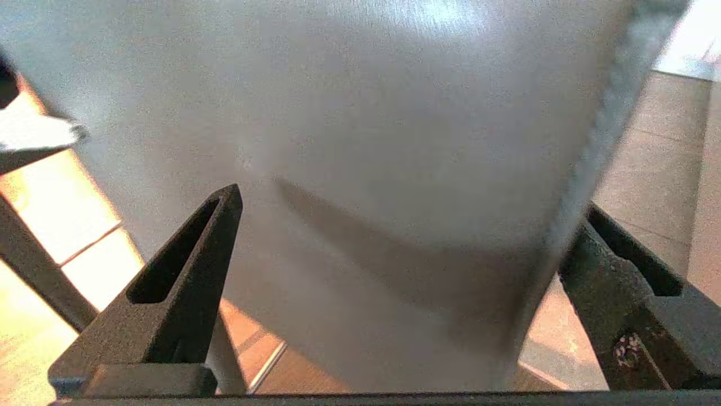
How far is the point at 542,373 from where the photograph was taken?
0.730 meters
